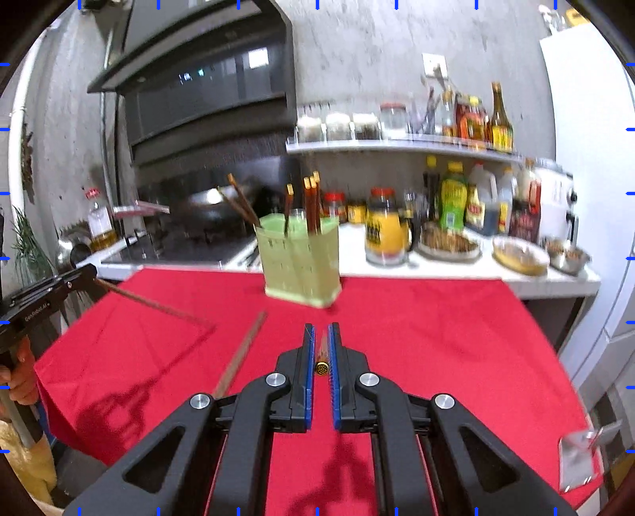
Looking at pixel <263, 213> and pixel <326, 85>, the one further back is pixel <263, 213>.
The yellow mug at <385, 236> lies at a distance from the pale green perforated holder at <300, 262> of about 210 mm.
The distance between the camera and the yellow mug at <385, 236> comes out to 510 mm.
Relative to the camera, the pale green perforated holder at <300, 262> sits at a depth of 406 mm.
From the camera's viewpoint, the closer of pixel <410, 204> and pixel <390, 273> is pixel <390, 273>.
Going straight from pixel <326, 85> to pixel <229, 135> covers 414 mm.
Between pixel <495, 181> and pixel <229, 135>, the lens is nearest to pixel <495, 181>.
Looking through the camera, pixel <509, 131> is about 518 mm away.
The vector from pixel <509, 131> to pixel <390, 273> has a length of 653 mm.
